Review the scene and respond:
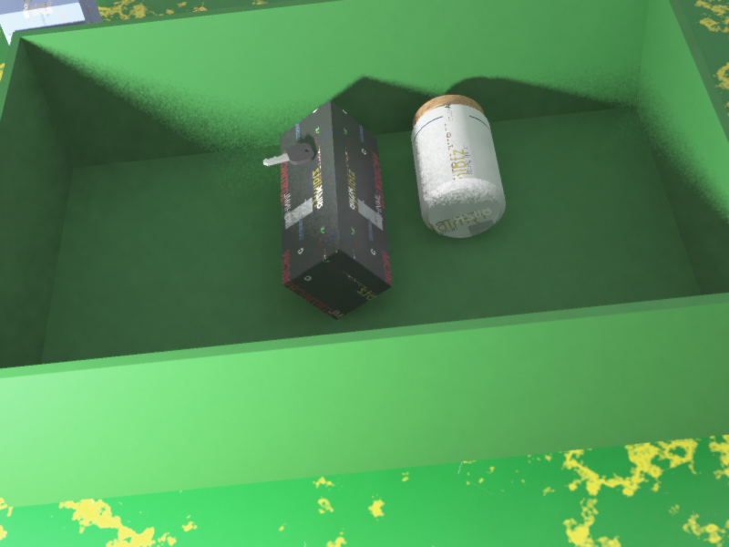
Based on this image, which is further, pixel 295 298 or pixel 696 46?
pixel 295 298

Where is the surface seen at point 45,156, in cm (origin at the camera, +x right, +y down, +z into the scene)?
(-30.5, -11.2, 103.4)

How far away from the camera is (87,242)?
1.05m

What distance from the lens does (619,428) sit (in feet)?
2.75

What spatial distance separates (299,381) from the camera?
2.509 feet

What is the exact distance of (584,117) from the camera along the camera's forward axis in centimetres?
110.5

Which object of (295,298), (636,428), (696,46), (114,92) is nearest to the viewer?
(636,428)

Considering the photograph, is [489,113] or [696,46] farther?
[489,113]

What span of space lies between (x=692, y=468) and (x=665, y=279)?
0.19 meters

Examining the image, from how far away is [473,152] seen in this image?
979 mm

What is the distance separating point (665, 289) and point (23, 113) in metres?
0.60

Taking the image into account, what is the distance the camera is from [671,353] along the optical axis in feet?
2.52

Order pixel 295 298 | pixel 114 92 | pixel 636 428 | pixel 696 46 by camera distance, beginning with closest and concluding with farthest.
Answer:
pixel 636 428, pixel 696 46, pixel 295 298, pixel 114 92

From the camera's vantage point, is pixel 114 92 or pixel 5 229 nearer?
pixel 5 229

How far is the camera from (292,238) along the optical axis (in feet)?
3.10

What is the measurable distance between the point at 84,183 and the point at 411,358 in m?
0.50

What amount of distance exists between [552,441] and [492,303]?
0.16 metres

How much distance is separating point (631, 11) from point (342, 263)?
14.91 inches

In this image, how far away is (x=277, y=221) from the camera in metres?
1.05

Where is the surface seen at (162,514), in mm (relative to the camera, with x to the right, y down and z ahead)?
(-159, 190, 853)

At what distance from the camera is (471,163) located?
968mm

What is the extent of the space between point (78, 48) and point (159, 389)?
0.40 meters

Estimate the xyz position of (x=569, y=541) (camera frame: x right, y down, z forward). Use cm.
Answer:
(15.3, 20.0, 80.8)
